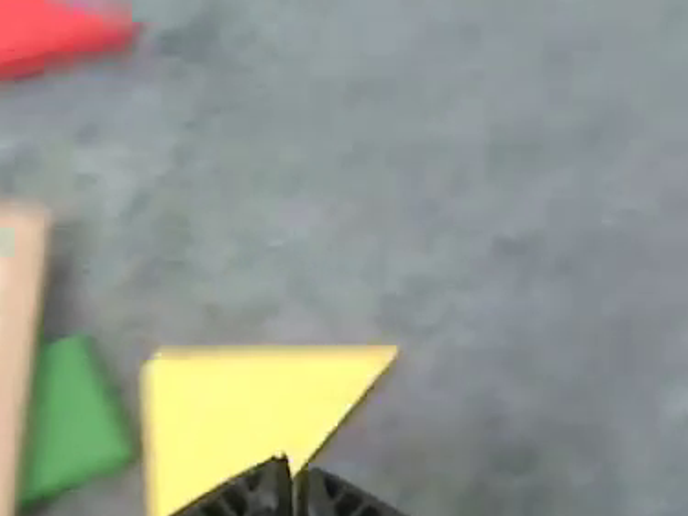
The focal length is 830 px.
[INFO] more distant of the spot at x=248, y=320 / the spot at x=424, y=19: the spot at x=424, y=19
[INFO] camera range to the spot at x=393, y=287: 23.8 cm
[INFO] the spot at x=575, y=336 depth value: 24.6 cm
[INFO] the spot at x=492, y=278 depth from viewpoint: 24.7 cm
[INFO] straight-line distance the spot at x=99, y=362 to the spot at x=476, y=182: 12.4 cm
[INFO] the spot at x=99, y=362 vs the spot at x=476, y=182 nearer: the spot at x=99, y=362
